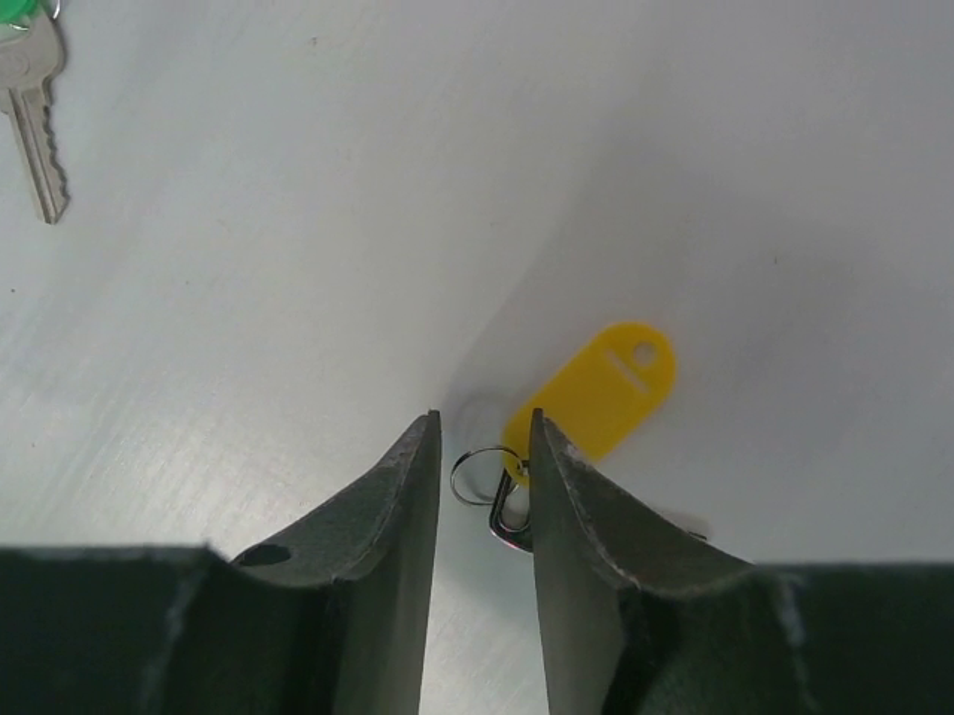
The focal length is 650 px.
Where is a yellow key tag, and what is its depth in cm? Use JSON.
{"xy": [608, 388], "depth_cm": 15.5}
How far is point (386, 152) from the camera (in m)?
0.155
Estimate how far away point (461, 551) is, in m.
0.160
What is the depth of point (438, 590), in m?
0.161
